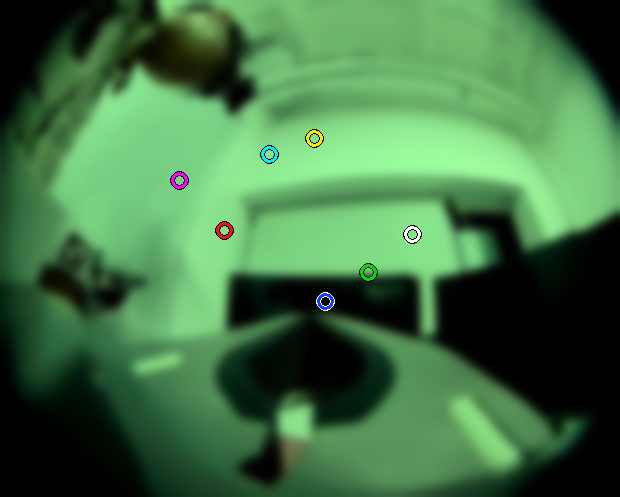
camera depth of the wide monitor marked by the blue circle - 38 cm.
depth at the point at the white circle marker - 70 cm.
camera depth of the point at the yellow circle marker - 97 cm.
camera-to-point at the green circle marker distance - 69 cm.
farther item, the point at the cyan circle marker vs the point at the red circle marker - The point at the cyan circle marker.
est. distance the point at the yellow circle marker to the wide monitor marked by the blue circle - 113 cm.
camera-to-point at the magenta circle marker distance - 51 cm.
